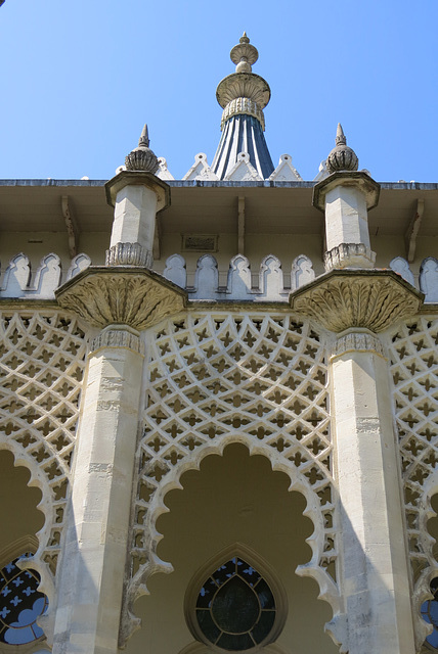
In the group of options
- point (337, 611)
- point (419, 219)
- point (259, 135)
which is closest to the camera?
point (337, 611)

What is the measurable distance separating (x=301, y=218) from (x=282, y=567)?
16.7 ft

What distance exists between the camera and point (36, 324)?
10.3 metres

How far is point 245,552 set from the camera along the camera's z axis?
1157 centimetres

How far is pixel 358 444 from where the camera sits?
901cm

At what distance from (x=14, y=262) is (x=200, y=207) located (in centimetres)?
304

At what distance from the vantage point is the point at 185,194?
1230 cm

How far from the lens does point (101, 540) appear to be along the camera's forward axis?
850 cm

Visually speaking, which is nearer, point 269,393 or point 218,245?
point 269,393

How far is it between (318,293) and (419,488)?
250 cm

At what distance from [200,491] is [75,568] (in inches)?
152

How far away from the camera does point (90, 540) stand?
852 centimetres

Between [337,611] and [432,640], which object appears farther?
[432,640]

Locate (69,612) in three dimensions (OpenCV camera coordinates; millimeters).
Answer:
(-1446, 2759, 8148)

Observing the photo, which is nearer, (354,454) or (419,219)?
(354,454)

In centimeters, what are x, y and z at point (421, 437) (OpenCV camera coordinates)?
(226, 124, 943)

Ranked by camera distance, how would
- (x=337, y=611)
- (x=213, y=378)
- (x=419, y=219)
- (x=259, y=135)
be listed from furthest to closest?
(x=259, y=135)
(x=419, y=219)
(x=213, y=378)
(x=337, y=611)

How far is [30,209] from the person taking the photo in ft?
41.8

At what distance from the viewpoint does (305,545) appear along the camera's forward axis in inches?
457

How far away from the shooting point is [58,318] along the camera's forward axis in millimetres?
10344

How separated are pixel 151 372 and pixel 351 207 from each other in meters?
3.23

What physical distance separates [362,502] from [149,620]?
3977 millimetres

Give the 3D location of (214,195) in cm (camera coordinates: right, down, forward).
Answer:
(-7, -192, 1233)
